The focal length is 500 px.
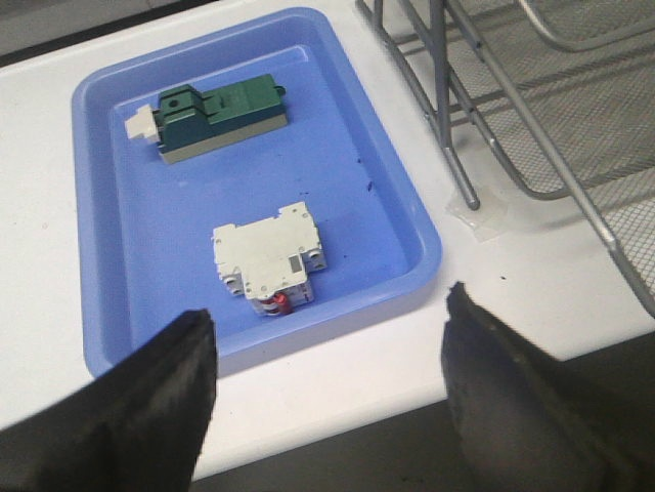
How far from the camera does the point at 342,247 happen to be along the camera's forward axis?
394mm

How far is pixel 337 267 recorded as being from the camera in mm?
386

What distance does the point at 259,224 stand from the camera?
1.222ft

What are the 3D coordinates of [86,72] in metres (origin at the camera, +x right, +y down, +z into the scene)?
(-0.264, -0.164, 0.552)

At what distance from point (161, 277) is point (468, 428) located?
34.3cm

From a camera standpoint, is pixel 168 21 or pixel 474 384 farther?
pixel 168 21

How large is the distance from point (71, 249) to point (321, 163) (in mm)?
228

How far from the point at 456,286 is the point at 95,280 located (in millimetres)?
335

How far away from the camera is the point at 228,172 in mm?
450

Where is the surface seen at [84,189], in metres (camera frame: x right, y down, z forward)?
(-0.207, -0.029, 0.430)

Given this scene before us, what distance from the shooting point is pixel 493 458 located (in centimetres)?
9.0

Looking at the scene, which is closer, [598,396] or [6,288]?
[598,396]

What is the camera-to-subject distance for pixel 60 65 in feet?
1.850

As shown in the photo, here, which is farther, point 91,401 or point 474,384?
point 474,384

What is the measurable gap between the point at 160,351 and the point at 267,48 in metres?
0.474

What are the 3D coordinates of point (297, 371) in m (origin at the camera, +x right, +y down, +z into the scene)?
(-0.022, 0.103, 0.349)

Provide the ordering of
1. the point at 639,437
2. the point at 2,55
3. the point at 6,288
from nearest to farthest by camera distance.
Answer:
1. the point at 639,437
2. the point at 6,288
3. the point at 2,55

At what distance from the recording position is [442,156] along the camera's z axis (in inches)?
16.94

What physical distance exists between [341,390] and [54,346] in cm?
22.5

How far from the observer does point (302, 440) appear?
1.070 ft

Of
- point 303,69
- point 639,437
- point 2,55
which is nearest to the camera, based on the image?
point 639,437

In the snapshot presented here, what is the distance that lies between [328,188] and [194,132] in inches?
5.06

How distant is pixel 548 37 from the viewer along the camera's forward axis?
0.256 metres
